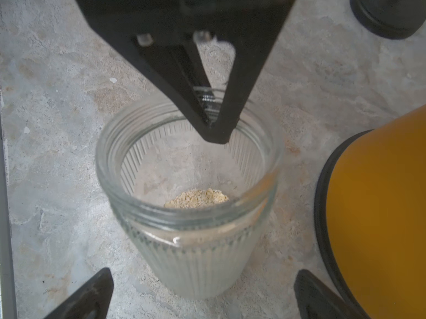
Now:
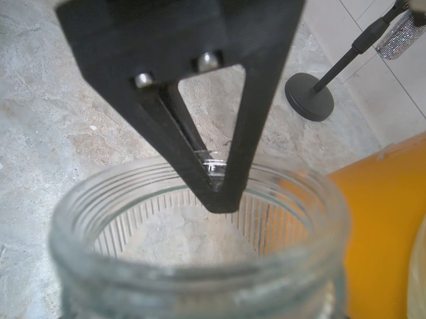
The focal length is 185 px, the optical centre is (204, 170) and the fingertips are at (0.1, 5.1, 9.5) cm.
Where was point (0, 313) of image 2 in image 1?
[47, 274]
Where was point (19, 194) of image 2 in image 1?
[49, 158]
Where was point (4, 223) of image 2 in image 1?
[39, 188]
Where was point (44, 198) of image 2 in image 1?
[72, 161]
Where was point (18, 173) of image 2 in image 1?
[44, 136]
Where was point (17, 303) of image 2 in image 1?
[62, 265]
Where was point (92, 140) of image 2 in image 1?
[113, 94]
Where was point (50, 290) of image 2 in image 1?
[90, 253]
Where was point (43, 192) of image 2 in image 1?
[71, 155]
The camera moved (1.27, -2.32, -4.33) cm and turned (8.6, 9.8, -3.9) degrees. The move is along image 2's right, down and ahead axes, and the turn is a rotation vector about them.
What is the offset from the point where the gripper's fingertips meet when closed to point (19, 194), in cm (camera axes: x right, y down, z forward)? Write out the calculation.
Match in image 1: (49, 158)
Lens distortion: small
Without the rotation = (49, 158) rotated by (-8.6, -9.8, 3.9) degrees = (-13, 173)
Parallax in x = -13 - 19 = -32 px
Pixels from centre = -13 - 204 = -217 px
Depth = (focal length * move right - pixels from centre * move ahead) / parallax = (185 * 1.27 - (-217) * (-4.33)) / (-32) = (234.95 - 939.61) / (-32) = -704.66 / (-32) = 22.0 cm
Right of the camera ~ -21.9 cm
Down from the camera ~ 2.5 cm
Offset = (right, down, depth) - fingertips = (-21.9, 2.5, 22.0) - (0.1, 5.1, 9.5) = (-22.0, -2.6, 12.5) cm
Between the fingers? no
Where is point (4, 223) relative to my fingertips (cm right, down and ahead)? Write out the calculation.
Match in image 1: (39, 188)
Lens distortion: small
Without the rotation = (39, 188) rotated by (-8.6, -9.8, 3.9) degrees = (-37, 208)
Parallax in x = -37 - 4 = -41 px
Pixels from centre = -37 - 204 = -241 px
Depth = (focal length * move right - pixels from centre * move ahead) / parallax = (185 * 1.27 - (-241) * (-4.33)) / (-41) = (234.95 - 1043.53) / (-41) = -808.58 / (-41) = 19.7 cm
Right of the camera ~ -21.3 cm
Down from the camera ~ 5.2 cm
Offset = (right, down, depth) - fingertips = (-21.3, 5.2, 19.7) - (0.1, 5.1, 9.5) = (-21.4, 0.1, 10.2) cm
Between the fingers? no
